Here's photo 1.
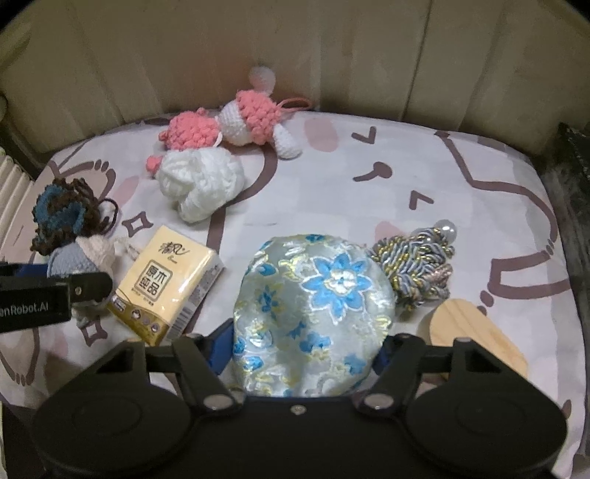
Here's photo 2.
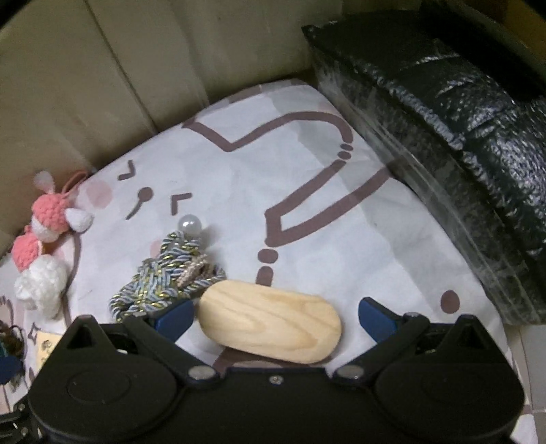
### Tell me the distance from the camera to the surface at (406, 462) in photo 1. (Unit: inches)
1.5 in

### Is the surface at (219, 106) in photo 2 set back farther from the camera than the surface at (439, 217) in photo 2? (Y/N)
Y

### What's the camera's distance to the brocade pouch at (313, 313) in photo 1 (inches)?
4.2 in

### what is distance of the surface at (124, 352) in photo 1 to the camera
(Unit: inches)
2.9 in

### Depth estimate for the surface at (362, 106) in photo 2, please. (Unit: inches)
7.7 in

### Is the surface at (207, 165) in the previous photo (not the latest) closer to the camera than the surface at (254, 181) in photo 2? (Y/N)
Y

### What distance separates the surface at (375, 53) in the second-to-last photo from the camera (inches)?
7.6 in

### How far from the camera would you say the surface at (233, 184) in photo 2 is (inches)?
8.5 in

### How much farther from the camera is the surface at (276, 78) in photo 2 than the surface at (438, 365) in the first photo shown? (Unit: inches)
7.3 in

